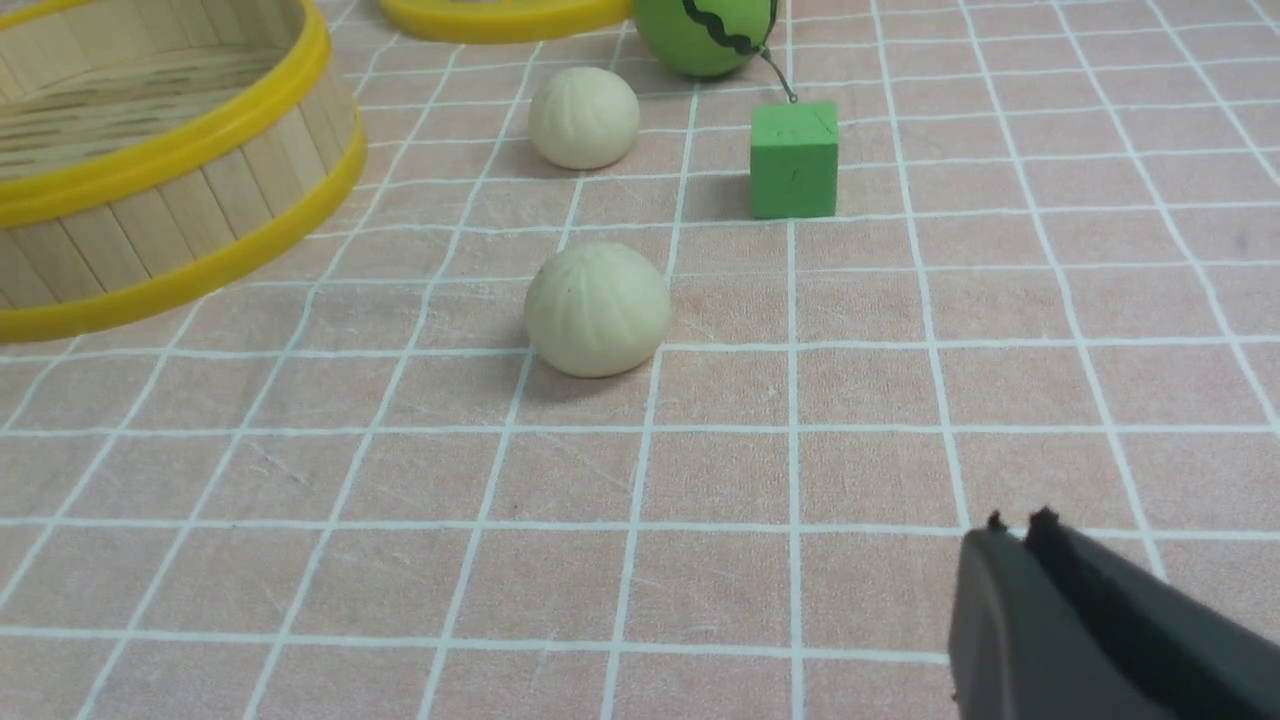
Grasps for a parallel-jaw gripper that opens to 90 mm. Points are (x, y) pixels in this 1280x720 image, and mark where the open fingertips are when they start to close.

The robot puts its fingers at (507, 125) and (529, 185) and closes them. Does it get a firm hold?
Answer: No

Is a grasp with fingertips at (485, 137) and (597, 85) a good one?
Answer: No

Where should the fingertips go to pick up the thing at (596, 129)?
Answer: [[529, 164], [643, 107]]

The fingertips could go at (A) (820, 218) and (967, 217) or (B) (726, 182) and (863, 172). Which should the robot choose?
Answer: B

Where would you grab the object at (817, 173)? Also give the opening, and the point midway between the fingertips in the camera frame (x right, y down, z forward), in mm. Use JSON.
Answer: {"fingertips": [[729, 178], [861, 175]], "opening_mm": 58, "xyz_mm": [60, -89, 403]}

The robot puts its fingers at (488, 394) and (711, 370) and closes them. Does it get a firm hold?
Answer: No

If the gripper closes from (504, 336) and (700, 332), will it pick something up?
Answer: Yes

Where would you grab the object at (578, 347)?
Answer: [[497, 328], [709, 339]]

